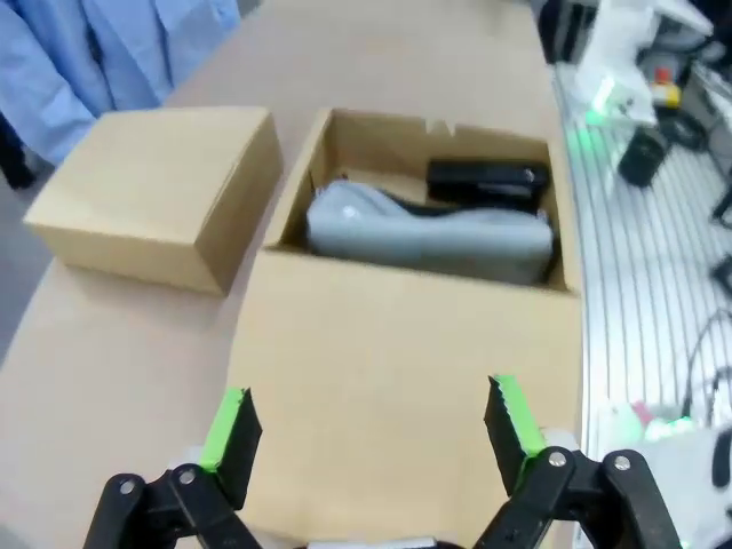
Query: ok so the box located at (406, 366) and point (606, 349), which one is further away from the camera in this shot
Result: I'd go with point (606, 349).
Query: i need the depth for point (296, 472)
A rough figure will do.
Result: That's 25 cm.
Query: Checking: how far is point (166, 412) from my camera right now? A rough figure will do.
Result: 32 cm or so.
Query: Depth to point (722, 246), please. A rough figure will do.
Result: About 56 cm.
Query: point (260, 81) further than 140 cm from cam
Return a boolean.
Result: false
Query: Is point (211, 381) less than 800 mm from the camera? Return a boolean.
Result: true
